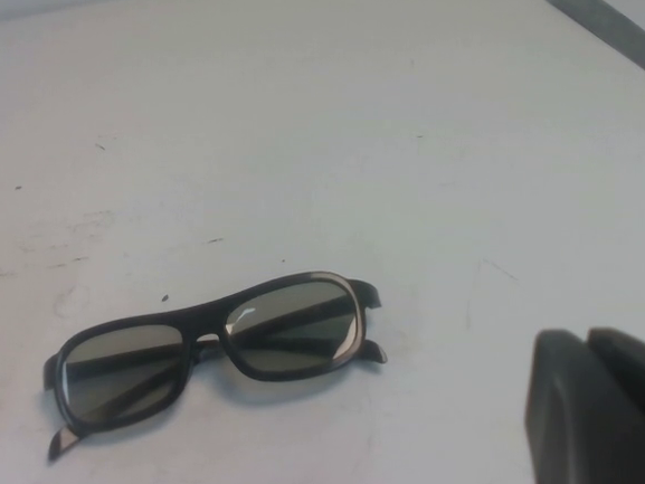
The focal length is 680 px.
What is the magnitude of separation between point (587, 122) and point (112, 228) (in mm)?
300

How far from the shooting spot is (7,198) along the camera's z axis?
47.0 centimetres

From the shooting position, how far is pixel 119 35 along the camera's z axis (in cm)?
64.0

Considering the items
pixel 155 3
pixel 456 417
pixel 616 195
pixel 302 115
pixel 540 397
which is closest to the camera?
pixel 540 397

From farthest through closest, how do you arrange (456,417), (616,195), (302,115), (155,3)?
(155,3) > (302,115) > (616,195) > (456,417)

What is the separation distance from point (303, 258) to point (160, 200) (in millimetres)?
119

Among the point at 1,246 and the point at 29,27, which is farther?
the point at 29,27

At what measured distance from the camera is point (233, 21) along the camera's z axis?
62.0 centimetres

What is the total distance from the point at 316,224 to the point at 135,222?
117 mm

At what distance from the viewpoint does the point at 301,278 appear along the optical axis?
303 millimetres

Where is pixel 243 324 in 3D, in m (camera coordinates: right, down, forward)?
(-0.035, 0.036, 0.297)

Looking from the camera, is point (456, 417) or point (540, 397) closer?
point (540, 397)

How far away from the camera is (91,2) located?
2.244ft

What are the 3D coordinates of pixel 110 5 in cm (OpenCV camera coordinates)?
(-21.4, -23.9, 69.7)

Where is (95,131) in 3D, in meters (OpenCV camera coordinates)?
(-0.171, -0.083, 0.518)

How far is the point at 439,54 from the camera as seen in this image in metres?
0.515

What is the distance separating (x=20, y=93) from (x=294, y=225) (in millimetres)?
331

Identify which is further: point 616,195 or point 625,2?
point 625,2

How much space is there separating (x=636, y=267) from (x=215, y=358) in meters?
0.207

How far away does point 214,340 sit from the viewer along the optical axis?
330mm

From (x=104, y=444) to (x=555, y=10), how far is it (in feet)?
1.483

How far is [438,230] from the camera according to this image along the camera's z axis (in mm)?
370

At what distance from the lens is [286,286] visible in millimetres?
300
